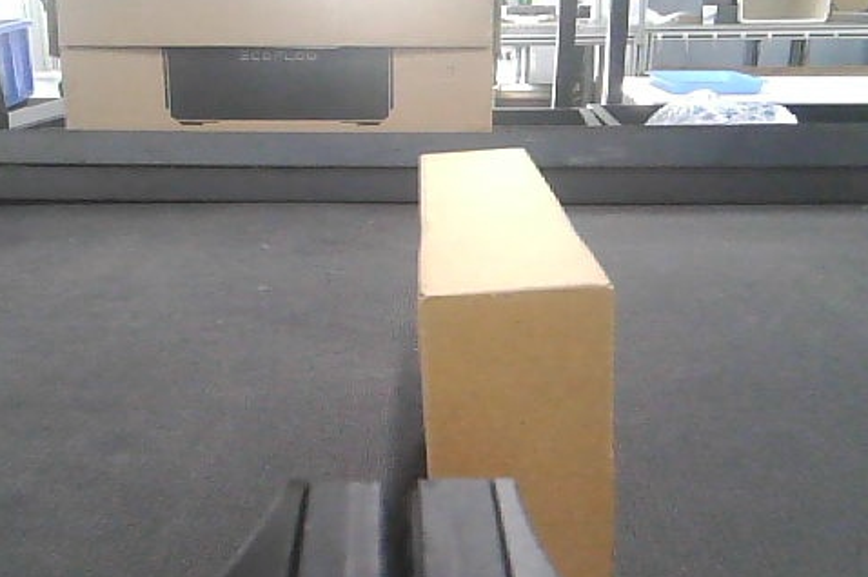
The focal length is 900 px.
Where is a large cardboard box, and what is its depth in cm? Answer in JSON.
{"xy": [267, 24], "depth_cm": 98.7}
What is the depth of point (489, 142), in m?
0.98
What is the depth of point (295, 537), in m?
0.10
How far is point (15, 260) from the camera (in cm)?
83.9
